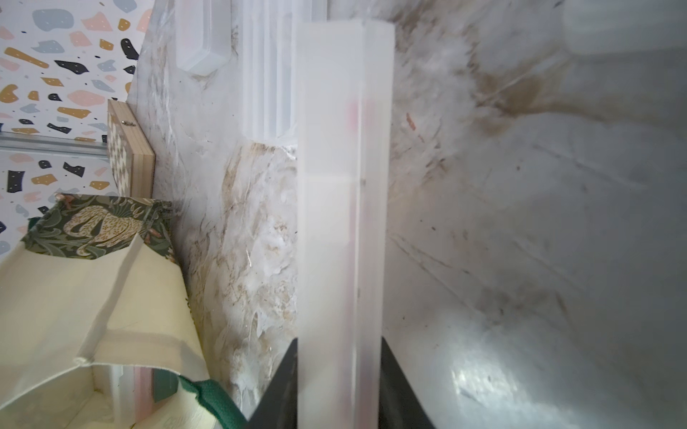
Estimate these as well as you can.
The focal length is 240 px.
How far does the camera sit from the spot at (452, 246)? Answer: The range from the camera to the spot at (452, 246) is 10.5 centimetres.
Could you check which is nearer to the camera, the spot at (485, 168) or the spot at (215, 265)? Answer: Of the two, the spot at (485, 168) and the spot at (215, 265), the one nearest the camera is the spot at (485, 168).
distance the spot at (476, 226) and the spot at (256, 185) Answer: The 3D distance between the spot at (476, 226) and the spot at (256, 185) comes to 17.2 centimetres.
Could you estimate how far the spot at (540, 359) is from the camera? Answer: Judging by eye, the spot at (540, 359) is 8.7 centimetres from the camera.
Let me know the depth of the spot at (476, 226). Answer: The camera sees the spot at (476, 226) at a depth of 9.8 centimetres.
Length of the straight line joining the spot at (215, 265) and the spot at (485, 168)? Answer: The real-world distance between the spot at (215, 265) and the spot at (485, 168) is approximately 27.2 centimetres.
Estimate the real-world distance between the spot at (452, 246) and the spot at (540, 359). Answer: The distance separating the spot at (452, 246) and the spot at (540, 359) is roughly 4.6 centimetres.
